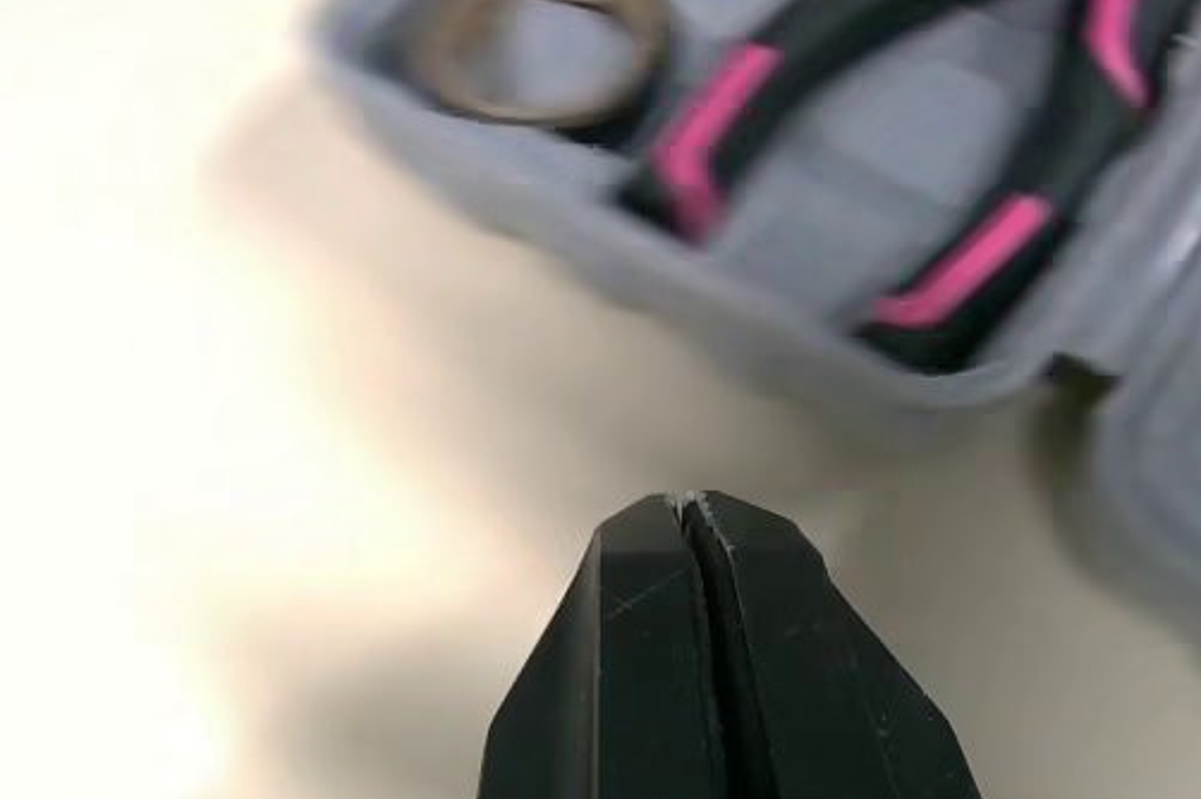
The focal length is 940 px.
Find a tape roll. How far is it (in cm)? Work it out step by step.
Location: (462, 15)
Edges: (421, 12), (666, 63)
Apparent size = sqrt((666 - 421)^2 + (63 - 12)^2) = 250 px
Real size: about 4.3 cm
Distance from the camera = focal length * real size / apparent size = 940 * 4.3 / 250 = 16.2 cm
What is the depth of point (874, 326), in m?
0.120
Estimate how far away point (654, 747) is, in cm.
6.0
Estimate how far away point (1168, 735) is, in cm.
10.7
